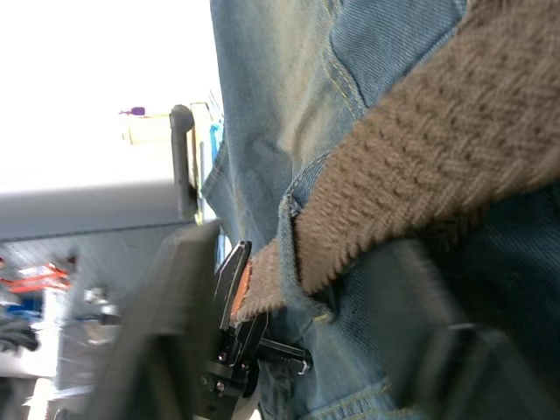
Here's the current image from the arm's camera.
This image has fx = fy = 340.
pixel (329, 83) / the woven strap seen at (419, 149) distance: 3.7 inches
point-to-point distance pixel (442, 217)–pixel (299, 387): 7.7 inches
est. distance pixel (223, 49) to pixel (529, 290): 10.9 inches
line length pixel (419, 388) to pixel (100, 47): 31.5 inches
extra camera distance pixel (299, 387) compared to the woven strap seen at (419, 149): 6.3 inches
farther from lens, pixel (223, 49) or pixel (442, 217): Pixel (223, 49)
